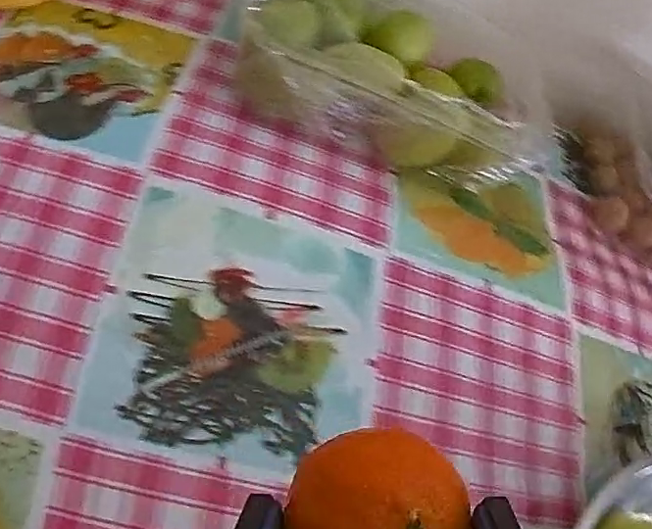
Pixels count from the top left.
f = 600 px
How far does point (271, 100) lie from the point of view of this shot, in centimetres? Answer: 30.8 centimeters
How far does the orange mandarin located at (377, 520) lie from the point of view of this shot, in centimetres? Answer: 10.5 centimeters
How far does point (291, 12) lie from the point of view of this shot, in centimetres? Answer: 32.4 centimeters
How far does point (542, 408) lie from the point of view of this shot, in centimetres? Answer: 29.7 centimeters
How far does point (633, 49) lie from the point of view of this shot, in centimetres? Answer: 41.0 centimeters
How far does point (44, 90) lie from the point of view of this shot, in centimetres? Answer: 28.0 centimeters
Please verify whether the lens is less than 60 centimeters from point (362, 55). Answer: yes
